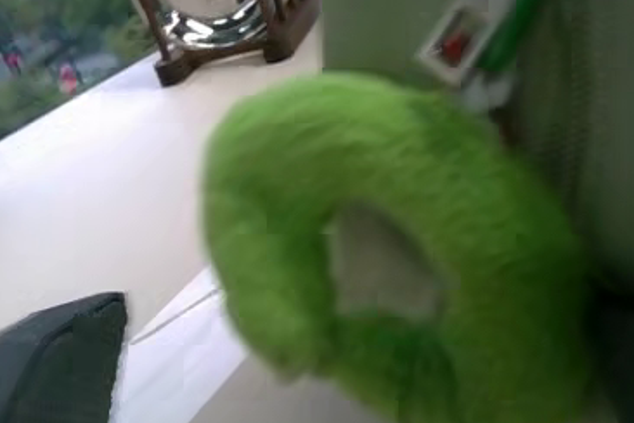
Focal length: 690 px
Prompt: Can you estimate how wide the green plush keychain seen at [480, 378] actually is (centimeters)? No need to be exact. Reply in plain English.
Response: To fit around the green plush keychain seen at [480, 378], the fingers should spread 7 cm.

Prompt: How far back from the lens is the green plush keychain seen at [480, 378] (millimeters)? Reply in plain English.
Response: The green plush keychain seen at [480, 378] lies at roughly 97 mm from the camera.

